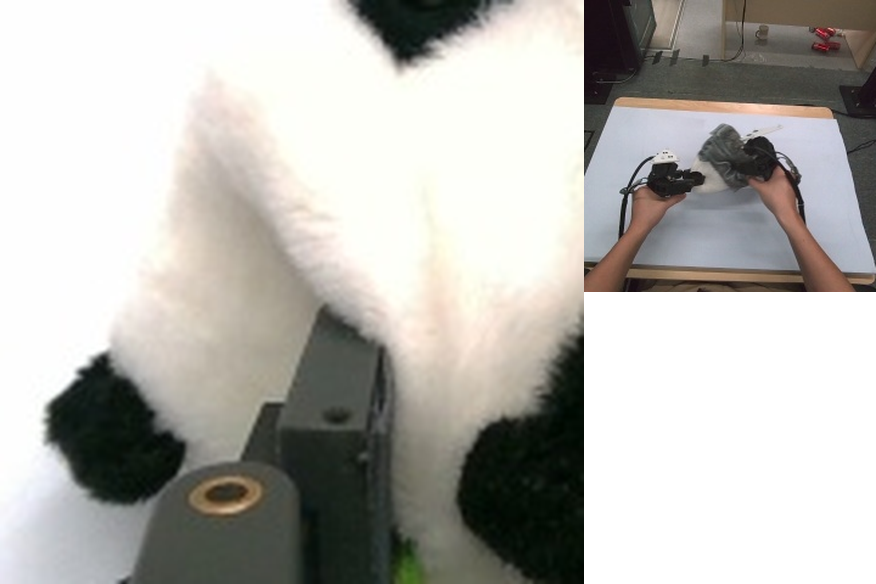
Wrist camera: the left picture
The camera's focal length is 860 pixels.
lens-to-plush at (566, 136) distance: 8.9 centimetres
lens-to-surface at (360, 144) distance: 9.5 centimetres
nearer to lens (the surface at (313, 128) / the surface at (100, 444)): the surface at (313, 128)
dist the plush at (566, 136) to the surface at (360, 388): 3.6 centimetres
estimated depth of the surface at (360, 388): 8.2 centimetres
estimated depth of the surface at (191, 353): 12.3 centimetres
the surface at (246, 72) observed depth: 9.8 centimetres
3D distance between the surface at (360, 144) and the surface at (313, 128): 0.5 centimetres
